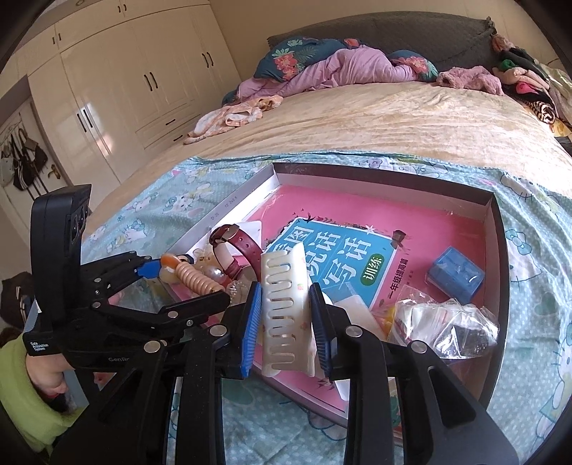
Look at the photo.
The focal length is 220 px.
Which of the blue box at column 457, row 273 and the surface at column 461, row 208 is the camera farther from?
surface at column 461, row 208
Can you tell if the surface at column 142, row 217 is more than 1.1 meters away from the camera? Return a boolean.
False
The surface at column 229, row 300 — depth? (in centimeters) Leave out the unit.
15.7
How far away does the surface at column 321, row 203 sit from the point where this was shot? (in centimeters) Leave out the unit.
26.9
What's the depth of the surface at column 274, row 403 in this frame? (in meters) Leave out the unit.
0.119
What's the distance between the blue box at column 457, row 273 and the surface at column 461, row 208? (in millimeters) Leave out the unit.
103
